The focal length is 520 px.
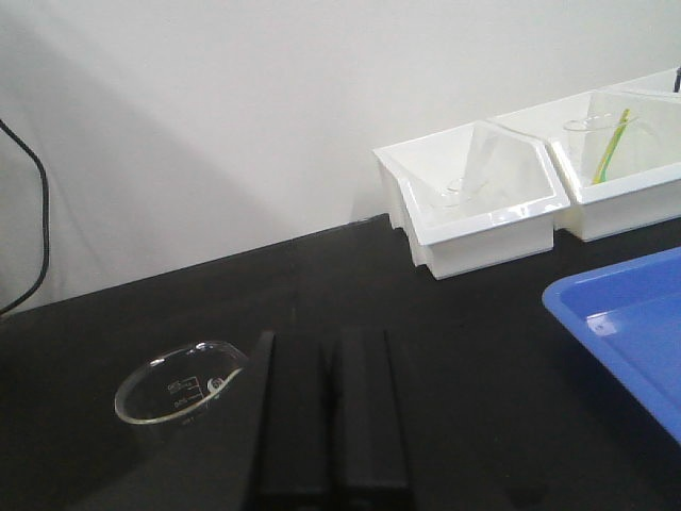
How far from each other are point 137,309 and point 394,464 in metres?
0.695

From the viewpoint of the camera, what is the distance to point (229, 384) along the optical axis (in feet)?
0.306

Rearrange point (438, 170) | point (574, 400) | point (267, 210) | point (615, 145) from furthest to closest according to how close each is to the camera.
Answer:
point (267, 210) → point (438, 170) → point (615, 145) → point (574, 400)

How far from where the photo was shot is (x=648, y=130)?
1.961ft

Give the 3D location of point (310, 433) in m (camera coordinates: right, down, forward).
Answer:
(-0.003, 0.031, 0.081)

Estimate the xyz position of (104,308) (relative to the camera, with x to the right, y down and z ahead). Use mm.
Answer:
(-314, 105, 744)

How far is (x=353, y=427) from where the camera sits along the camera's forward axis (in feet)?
0.263

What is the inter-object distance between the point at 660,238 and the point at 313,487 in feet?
1.847

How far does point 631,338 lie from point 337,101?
0.500 metres

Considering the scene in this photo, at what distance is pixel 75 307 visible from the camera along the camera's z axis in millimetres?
780

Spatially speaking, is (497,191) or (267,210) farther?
(267,210)

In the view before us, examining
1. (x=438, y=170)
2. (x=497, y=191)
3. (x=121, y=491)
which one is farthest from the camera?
(x=438, y=170)

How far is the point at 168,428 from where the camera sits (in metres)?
0.301

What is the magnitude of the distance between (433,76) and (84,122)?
19.72 inches

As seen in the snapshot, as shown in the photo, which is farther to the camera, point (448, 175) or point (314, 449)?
point (448, 175)

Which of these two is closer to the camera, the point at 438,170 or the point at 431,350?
the point at 431,350

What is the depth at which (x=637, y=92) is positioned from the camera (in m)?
0.640

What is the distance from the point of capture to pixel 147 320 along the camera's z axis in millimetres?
668

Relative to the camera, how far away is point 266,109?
0.758 m

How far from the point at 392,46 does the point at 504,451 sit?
57.2 cm

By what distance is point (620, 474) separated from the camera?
298mm

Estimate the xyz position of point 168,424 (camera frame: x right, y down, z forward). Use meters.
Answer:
(-0.090, 0.107, 0.297)

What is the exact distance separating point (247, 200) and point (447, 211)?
30.1 centimetres
